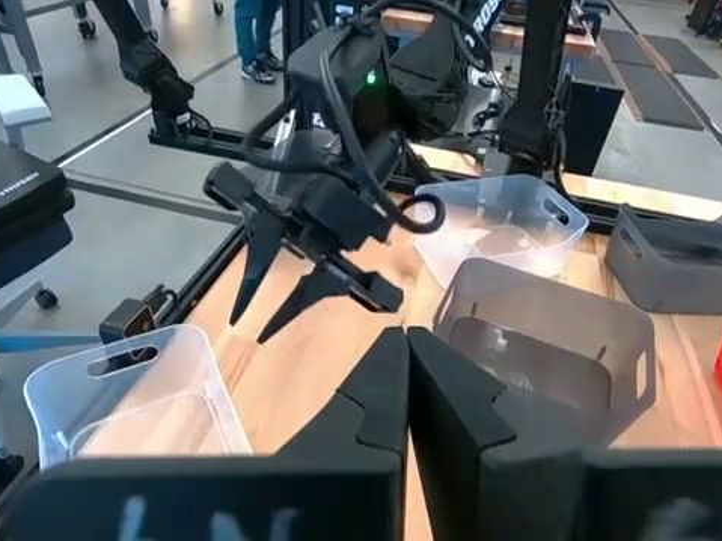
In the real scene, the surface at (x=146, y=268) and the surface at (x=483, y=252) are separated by 67.1 inches, point to point.
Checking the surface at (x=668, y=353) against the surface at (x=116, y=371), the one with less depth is the surface at (x=116, y=371).
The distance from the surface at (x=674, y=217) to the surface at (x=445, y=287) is 16.6 inches.
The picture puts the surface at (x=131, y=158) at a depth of 109.6 inches.
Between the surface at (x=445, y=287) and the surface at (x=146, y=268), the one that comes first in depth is the surface at (x=445, y=287).
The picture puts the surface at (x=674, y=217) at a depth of 30.0 inches.
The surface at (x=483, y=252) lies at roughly 26.9 inches from the camera.
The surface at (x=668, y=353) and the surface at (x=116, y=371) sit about 23.0 inches from each other.
